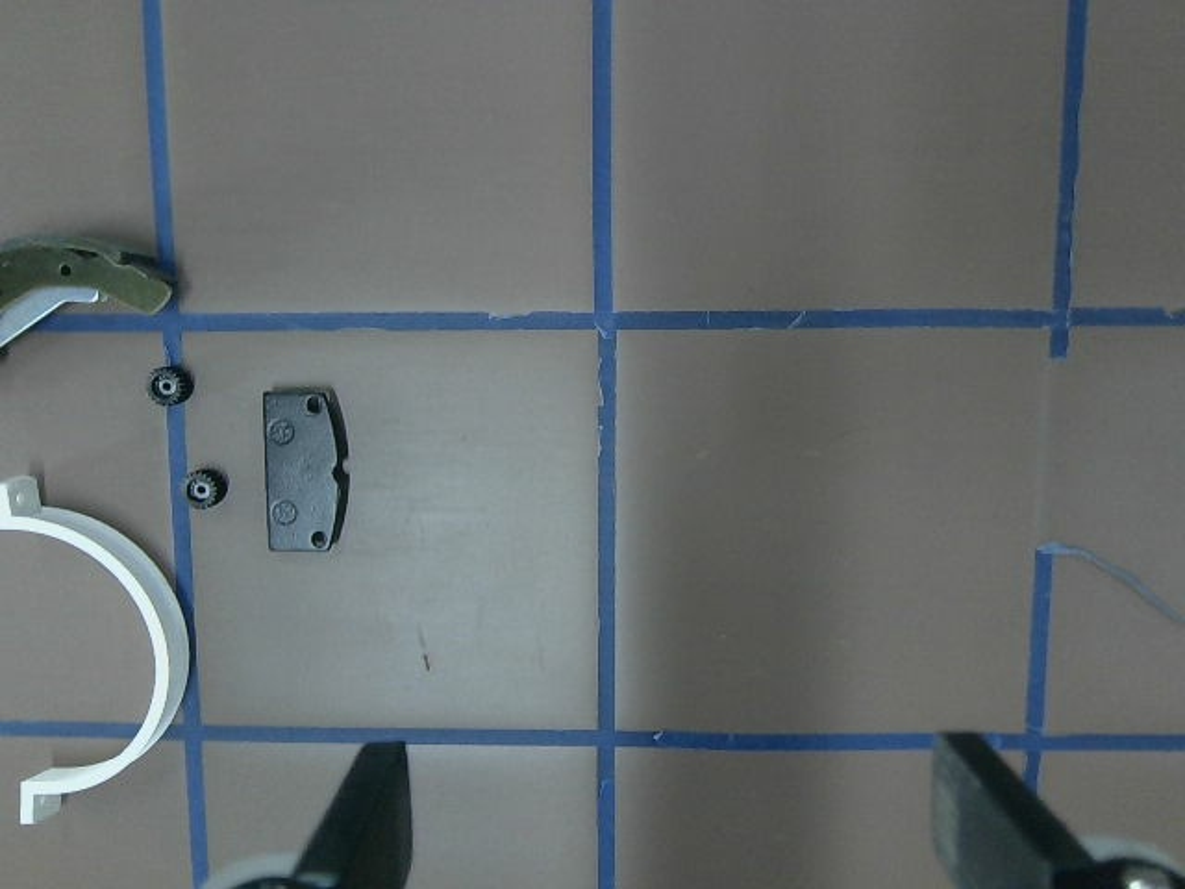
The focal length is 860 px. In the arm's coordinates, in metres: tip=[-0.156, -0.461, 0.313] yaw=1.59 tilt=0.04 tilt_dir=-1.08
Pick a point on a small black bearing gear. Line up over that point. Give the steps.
Small black bearing gear: at (171, 384)
Spot straight below the gripper: (642, 479)
Offset right in the picture ≈ -0.256 m
Offset up in the picture ≈ 0.056 m
Picture right, in the arm's axes = (cos(yaw), sin(yaw)) = (cos(1.59), sin(1.59)) = (-0.019, 1.000)
Picture up, in the arm's axes = (-sin(yaw), cos(yaw)) = (-1.000, -0.019)
Move = offset right × picture right + offset up × picture up = -0.256 × (-0.019, 1.000) + 0.056 × (-1.000, -0.019) = (-0.051, -0.257) m
Target = tip + move = (-0.156, -0.461) + (-0.051, -0.257) = (-0.207, -0.718) m
Length of the move = √((-0.051)² + (-0.257)²) = 0.262 m
Lined up already (within 0.02 m)? 0.262 ≥ 0.02, so no
